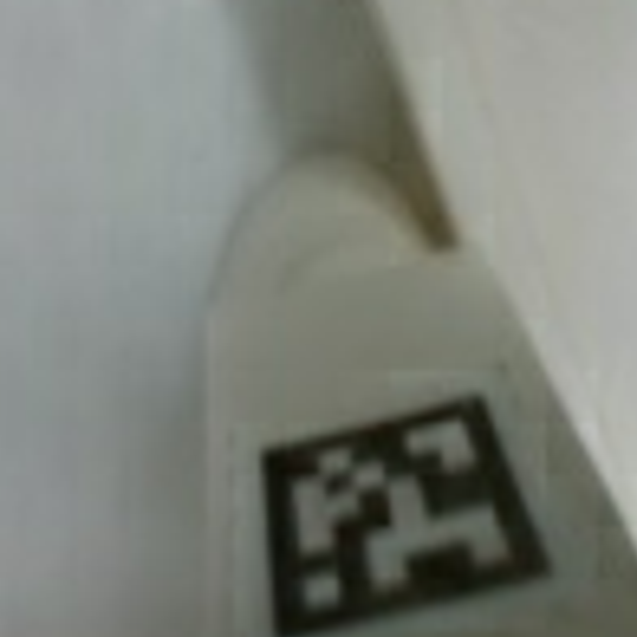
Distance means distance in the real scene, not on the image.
<question>distance between the spot at (94, 146) and the spot at (406, 393)?</question>
<answer>5.4 centimeters</answer>
<question>Which one is farther, camera-wise: the spot at (406, 393) or the spot at (94, 146)?</question>
<answer>the spot at (94, 146)</answer>
<question>How far are the spot at (399, 529) and the spot at (308, 74) from each other?</question>
<answer>5.8 centimeters</answer>
